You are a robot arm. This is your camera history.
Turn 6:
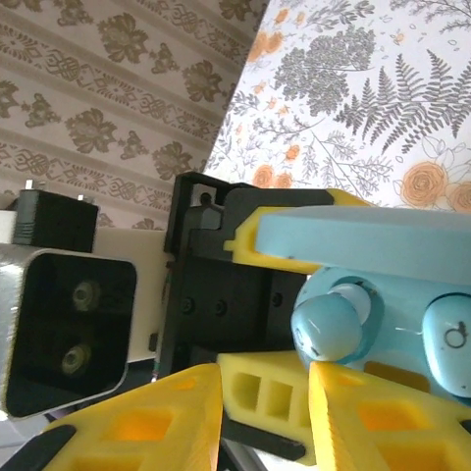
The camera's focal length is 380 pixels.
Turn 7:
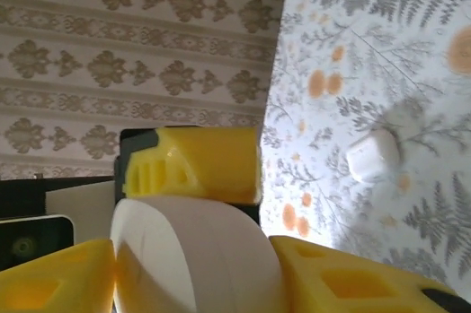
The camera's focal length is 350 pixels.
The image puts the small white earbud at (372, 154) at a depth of 34.9 cm.
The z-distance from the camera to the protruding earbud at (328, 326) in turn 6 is 8.9 cm.
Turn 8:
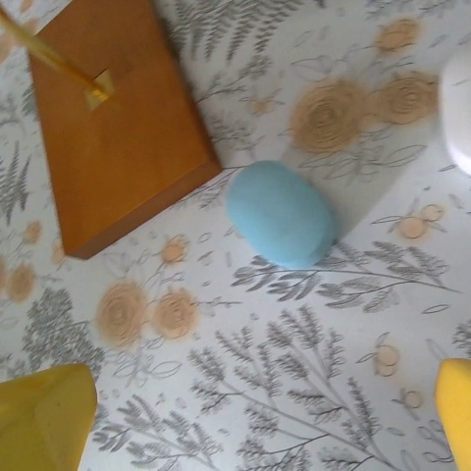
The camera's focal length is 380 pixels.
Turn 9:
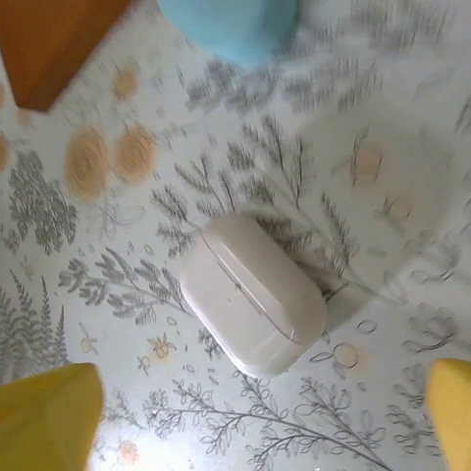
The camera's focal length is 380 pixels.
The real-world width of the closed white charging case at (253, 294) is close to 4.1 cm.
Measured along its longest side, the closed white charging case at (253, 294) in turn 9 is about 5.8 cm.
